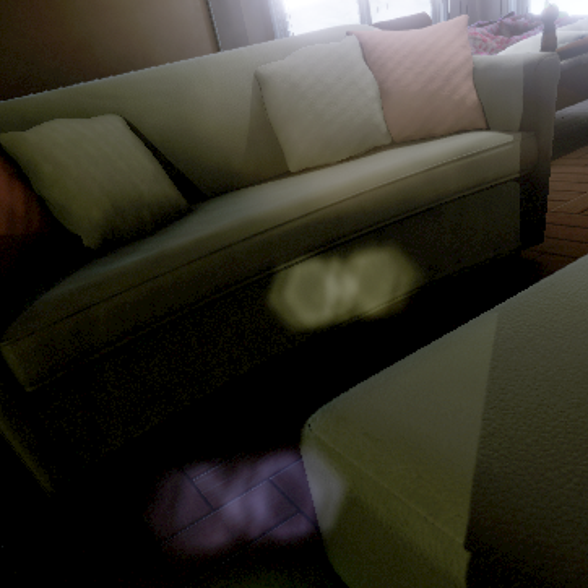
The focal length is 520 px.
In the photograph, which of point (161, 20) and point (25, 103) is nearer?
point (25, 103)

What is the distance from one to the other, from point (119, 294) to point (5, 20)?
3351 millimetres

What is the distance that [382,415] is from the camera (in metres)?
0.69

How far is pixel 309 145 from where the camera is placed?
187 cm

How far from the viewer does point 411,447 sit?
62 centimetres

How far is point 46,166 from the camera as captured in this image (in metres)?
1.43

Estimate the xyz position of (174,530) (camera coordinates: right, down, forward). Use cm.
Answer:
(-26, 52, 108)

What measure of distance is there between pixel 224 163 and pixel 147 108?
0.28 meters

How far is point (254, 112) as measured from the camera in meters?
1.90

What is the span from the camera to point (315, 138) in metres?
1.87

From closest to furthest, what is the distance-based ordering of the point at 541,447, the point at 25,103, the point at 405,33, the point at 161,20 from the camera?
the point at 541,447 → the point at 25,103 → the point at 405,33 → the point at 161,20

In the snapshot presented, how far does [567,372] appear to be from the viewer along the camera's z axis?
0.69 metres

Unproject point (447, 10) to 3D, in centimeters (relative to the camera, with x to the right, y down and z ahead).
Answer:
(151, -269, 557)

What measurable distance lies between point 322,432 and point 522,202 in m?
1.47

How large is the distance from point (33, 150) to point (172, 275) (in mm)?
525

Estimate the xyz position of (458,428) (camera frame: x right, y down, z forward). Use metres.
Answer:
(0.21, 0.17, 0.63)

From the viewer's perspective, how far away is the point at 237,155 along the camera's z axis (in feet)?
6.14

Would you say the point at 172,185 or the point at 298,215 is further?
the point at 172,185

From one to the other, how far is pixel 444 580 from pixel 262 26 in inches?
188

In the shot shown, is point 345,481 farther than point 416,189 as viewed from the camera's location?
No

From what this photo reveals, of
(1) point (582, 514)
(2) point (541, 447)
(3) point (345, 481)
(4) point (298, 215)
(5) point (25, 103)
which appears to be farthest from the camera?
(5) point (25, 103)

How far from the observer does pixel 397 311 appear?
185 centimetres

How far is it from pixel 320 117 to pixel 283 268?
648 millimetres
